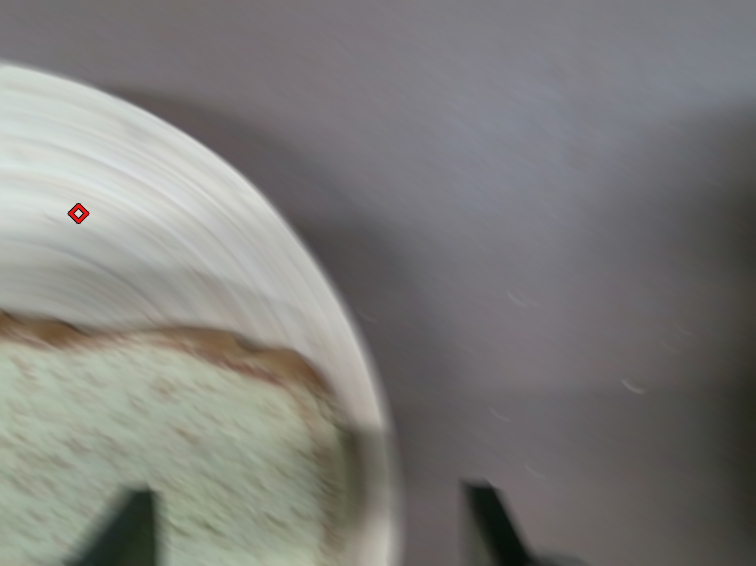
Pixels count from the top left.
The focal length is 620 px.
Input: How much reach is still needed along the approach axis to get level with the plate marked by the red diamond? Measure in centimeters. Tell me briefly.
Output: 6.3cm or so.
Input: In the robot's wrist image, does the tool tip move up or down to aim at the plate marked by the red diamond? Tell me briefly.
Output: Up.
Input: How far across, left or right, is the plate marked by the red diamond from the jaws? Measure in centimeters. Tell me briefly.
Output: Something like 8.5cm left.
